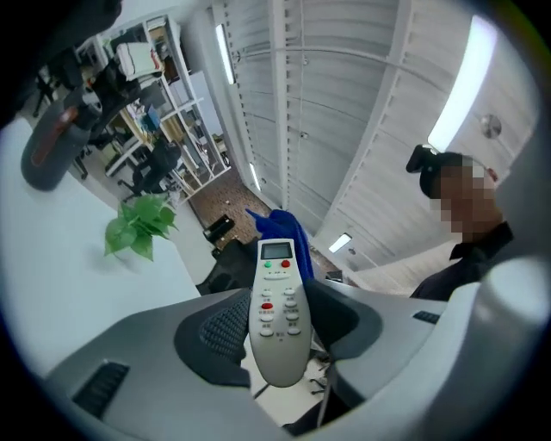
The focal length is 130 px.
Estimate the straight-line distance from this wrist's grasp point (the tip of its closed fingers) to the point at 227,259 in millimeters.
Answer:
956

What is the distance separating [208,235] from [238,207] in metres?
1.502

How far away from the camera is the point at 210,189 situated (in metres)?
4.944

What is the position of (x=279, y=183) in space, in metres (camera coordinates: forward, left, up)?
(3.901, -0.051, 1.090)

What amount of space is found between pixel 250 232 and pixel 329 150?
3.450 metres

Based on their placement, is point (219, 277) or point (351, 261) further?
point (351, 261)

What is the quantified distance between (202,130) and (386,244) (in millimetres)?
4698

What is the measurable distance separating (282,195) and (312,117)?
7.818 feet

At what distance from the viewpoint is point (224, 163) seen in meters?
3.161

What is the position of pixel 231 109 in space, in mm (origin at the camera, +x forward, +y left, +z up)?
(2614, 1175, 2750)

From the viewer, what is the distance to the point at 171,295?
12.64 inches

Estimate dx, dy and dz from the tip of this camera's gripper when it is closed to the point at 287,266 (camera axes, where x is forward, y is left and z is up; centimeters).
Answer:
(0.6, -0.2, 0.9)

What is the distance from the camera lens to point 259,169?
13.907 ft

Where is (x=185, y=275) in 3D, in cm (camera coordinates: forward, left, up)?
(48.3, 41.2, -25.4)

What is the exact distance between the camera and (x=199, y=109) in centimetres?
191.8

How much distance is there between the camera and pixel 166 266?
1.329ft

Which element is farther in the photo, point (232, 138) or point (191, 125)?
point (232, 138)

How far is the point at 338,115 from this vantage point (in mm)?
1417

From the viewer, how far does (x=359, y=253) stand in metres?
2.891

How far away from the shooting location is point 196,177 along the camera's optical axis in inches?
117.55

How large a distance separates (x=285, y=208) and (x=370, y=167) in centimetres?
309.8

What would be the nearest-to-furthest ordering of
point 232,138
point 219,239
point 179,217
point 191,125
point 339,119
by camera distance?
1. point 339,119
2. point 191,125
3. point 179,217
4. point 232,138
5. point 219,239

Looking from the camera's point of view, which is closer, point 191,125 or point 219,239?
point 191,125

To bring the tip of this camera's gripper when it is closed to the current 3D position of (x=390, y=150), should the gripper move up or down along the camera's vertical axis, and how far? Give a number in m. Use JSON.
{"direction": "up", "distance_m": 0.893}

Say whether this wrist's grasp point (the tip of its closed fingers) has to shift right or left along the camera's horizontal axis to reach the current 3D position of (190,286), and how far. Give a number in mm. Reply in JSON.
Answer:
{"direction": "left", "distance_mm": 378}

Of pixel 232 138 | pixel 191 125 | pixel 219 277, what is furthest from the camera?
pixel 232 138

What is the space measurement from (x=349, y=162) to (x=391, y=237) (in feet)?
5.084
